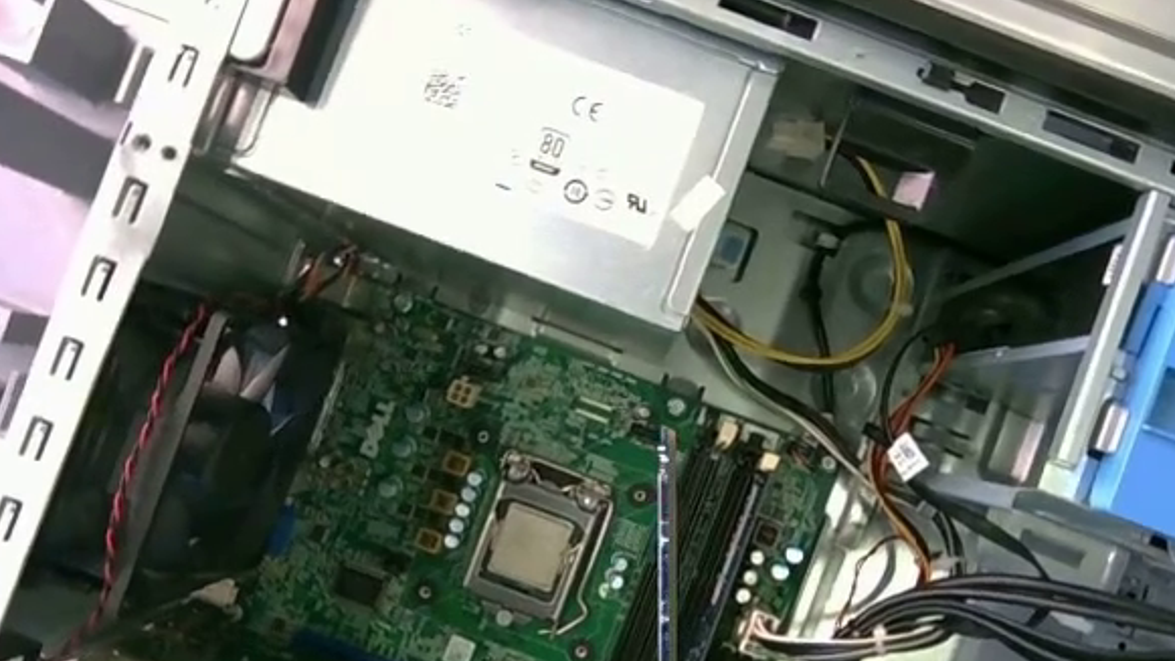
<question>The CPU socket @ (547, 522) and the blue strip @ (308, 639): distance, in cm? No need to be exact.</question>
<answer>12 cm</answer>
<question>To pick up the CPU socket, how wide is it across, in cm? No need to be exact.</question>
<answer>5 cm</answer>
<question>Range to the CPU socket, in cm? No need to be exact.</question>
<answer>35 cm</answer>
